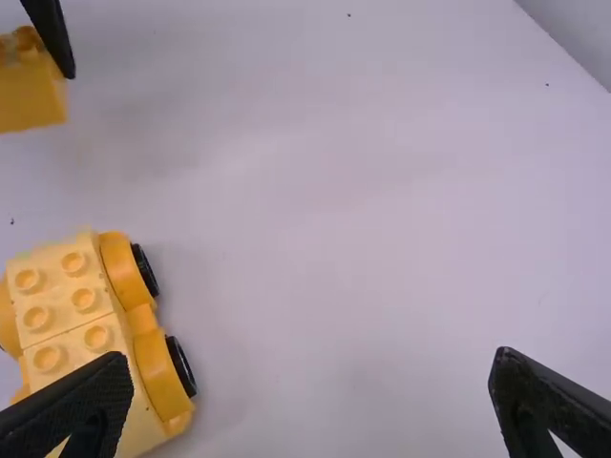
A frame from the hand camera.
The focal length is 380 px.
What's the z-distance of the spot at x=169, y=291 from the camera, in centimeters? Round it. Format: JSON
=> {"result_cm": 18}
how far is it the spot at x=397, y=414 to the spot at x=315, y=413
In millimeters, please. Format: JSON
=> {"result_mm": 38}
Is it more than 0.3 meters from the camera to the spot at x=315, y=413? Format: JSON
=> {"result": false}
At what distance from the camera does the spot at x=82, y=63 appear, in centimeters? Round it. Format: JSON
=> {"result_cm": 25}
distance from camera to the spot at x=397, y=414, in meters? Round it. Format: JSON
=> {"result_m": 0.17}
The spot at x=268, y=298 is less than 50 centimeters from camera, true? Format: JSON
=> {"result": true}
